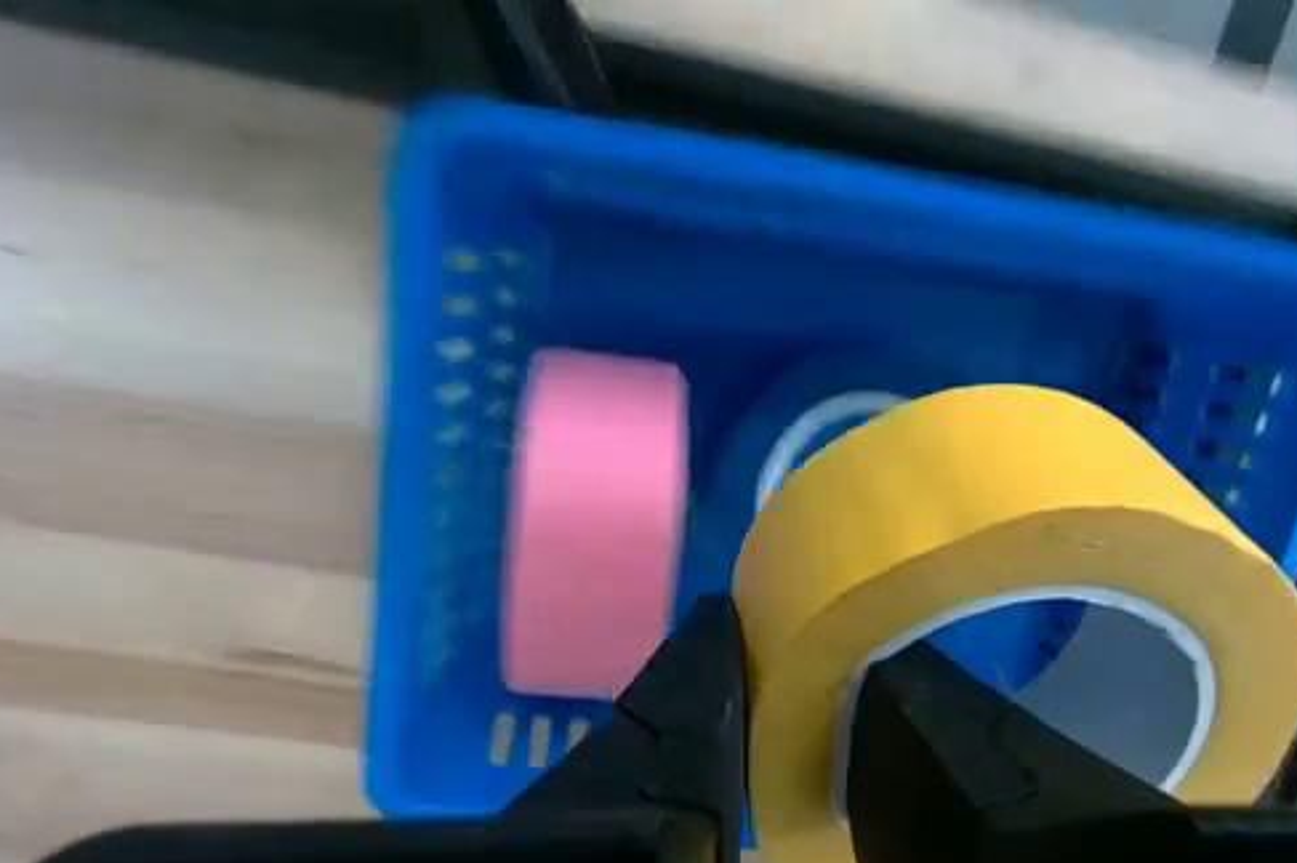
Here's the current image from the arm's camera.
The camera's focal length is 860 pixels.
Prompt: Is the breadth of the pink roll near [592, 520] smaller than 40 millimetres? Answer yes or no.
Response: yes

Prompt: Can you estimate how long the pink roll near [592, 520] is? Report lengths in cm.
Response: 5.5 centimetres

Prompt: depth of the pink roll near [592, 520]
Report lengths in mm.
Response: 128 millimetres

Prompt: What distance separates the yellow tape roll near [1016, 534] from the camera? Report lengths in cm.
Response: 7.8 centimetres

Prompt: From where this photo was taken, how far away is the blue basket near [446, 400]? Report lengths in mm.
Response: 130 millimetres

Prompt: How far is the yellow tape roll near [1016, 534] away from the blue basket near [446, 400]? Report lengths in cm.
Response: 8.7 centimetres

